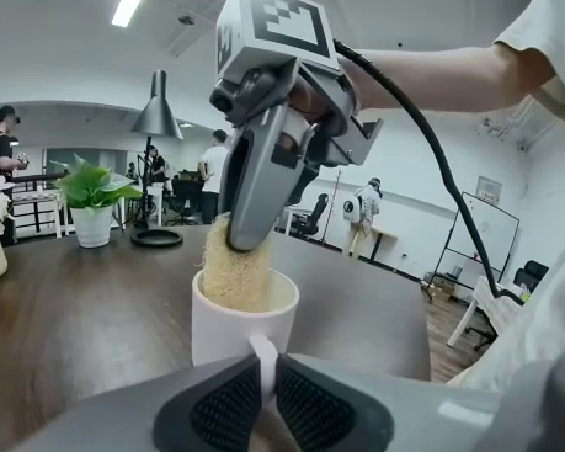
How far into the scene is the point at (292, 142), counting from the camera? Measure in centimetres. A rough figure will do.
13 cm
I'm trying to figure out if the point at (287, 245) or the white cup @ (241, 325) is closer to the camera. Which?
the white cup @ (241, 325)
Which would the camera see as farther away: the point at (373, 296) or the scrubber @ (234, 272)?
the point at (373, 296)
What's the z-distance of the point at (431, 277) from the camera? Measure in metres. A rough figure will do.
2.53 m
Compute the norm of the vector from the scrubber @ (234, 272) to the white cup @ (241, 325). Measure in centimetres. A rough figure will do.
4 cm
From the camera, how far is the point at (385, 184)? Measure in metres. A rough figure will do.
3.37 m
